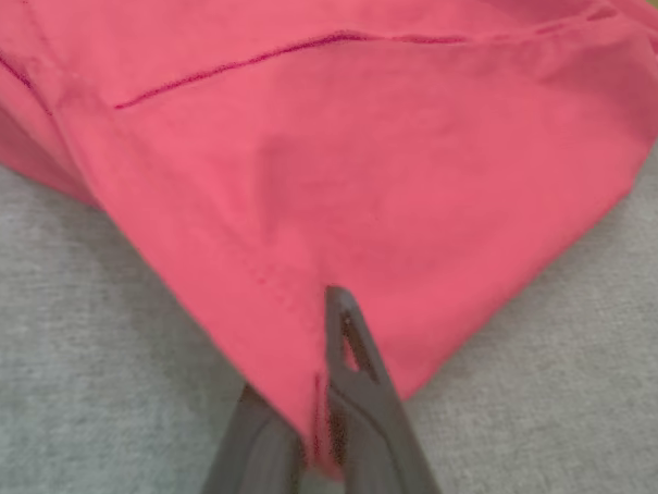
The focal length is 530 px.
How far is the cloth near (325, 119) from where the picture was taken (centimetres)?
Approximately 13 cm

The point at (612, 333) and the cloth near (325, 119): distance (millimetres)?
Approximately 98 mm

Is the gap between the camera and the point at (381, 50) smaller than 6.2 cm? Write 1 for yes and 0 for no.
0

